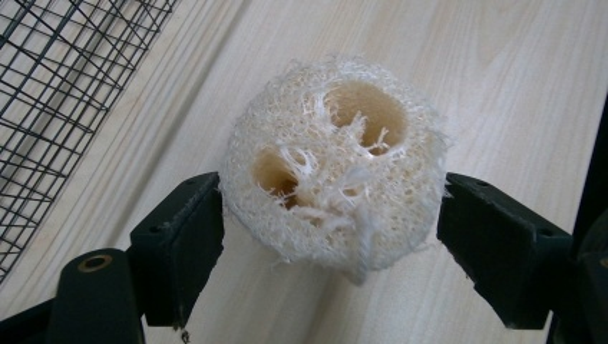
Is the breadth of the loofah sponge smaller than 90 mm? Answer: Yep
